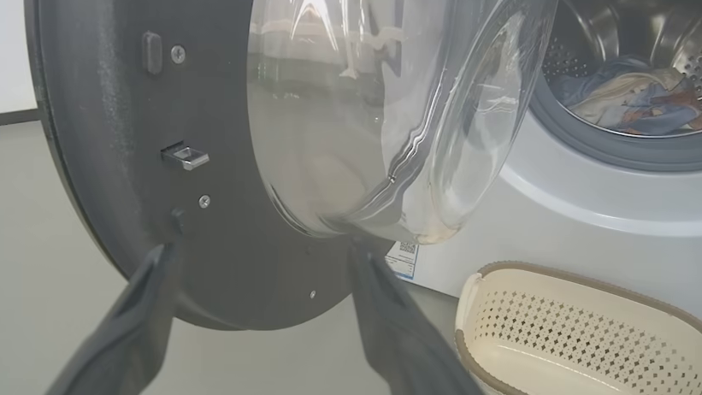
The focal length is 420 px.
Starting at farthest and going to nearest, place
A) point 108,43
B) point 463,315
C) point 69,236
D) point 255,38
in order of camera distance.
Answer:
1. point 69,236
2. point 463,315
3. point 255,38
4. point 108,43

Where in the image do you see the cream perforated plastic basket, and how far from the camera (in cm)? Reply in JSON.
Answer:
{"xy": [583, 291], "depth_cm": 62.1}

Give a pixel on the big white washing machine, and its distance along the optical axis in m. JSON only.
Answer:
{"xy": [628, 222], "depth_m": 0.575}

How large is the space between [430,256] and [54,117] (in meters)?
0.624

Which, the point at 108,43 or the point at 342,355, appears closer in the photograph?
the point at 108,43

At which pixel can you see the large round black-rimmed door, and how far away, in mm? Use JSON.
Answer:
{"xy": [115, 136], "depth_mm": 151}

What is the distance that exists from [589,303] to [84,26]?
0.673 meters

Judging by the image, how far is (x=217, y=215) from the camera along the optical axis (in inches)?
8.41

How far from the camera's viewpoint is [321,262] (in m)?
0.327

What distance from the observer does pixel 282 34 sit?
0.202 m

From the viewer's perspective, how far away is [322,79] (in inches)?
8.55

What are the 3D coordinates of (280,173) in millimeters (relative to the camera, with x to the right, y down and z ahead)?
(-42, -14, 245)

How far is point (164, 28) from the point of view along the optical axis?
15.3 cm

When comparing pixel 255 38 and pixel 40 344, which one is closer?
pixel 255 38

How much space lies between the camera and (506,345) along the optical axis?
680mm

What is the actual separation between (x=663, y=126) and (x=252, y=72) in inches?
24.46

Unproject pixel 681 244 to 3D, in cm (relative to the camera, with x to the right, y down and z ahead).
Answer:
(38.7, 5.4, 55.4)

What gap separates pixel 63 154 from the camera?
0.152 meters

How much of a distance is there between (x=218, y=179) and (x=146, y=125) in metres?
0.053

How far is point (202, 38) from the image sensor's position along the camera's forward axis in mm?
169
